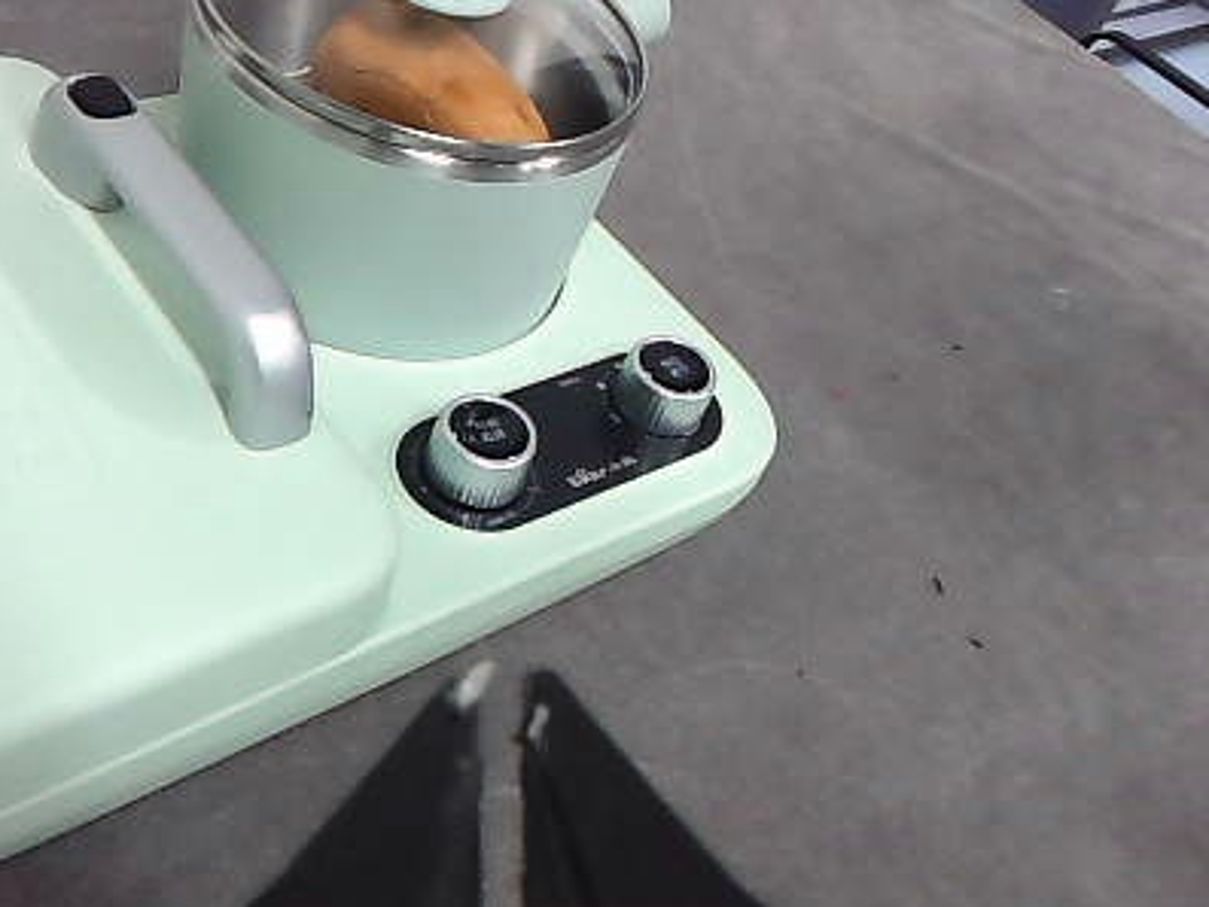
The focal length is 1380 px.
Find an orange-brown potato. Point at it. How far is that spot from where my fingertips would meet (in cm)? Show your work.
Where the fingertips would meet: pixel (512, 720), depth ≈ 12.3 cm
Orange-brown potato: pixel (394, 59), depth ≈ 46.0 cm
Ahead = object depth - fingertip depth = 46.0 - 12.3 = 33.7 cm
Right of the fingertips ≈ -3.7 cm
Down from the fingertips ≈ -13.9 cm
Distance = sqrt(ahead^2 + right^2 + down^2) = sqrt(33.7^2 + (-3.7)^2 + (-13.9)^2) = 36.6 cm
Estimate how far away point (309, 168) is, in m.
0.427
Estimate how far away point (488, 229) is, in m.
0.444
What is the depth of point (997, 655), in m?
0.535
